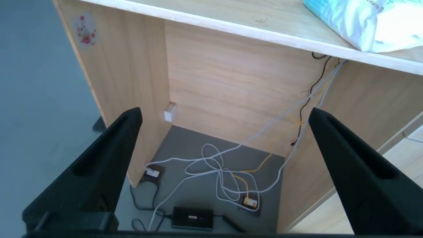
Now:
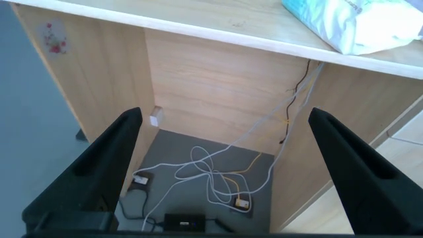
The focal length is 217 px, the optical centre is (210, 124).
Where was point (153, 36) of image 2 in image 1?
[173, 33]
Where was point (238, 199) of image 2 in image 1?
[247, 198]
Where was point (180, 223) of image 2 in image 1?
[189, 217]
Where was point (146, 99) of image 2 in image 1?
[162, 94]
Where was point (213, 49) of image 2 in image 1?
[231, 48]
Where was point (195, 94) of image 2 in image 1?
[210, 91]
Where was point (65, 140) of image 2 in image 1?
[82, 130]
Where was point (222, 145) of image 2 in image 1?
[233, 143]
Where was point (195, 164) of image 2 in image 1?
[206, 160]
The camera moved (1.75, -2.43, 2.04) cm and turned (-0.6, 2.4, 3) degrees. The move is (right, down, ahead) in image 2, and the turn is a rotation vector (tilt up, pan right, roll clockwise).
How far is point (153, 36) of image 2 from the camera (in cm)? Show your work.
Same point in image 1: (173, 33)
Lens distortion: small
Without the rotation = (173, 33) rotated by (0.6, -2.4, -3) degrees = (159, 32)
Parallax in x = 159 - 153 = 6 px, too small to triangulate
Estimated depth ~ 85.8 cm
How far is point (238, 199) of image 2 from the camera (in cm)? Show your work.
Same point in image 1: (247, 198)
Lens distortion: small
Without the rotation = (247, 198) rotated by (0.6, -2.4, -3) degrees = (241, 193)
Parallax in y = 193 - 199 = -6 px, too small to triangulate
Estimated depth ~ 108.1 cm
